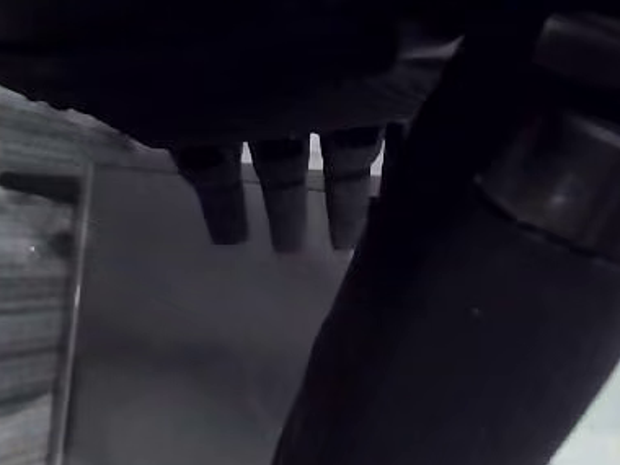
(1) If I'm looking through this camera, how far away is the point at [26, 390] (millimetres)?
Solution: 805 millimetres
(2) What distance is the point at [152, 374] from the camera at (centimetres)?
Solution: 47.3 centimetres
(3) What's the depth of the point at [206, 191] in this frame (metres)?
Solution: 0.136 metres
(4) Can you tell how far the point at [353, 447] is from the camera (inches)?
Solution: 2.4 inches
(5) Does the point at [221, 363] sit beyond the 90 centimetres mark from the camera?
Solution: no
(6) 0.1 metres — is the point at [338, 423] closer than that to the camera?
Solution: yes
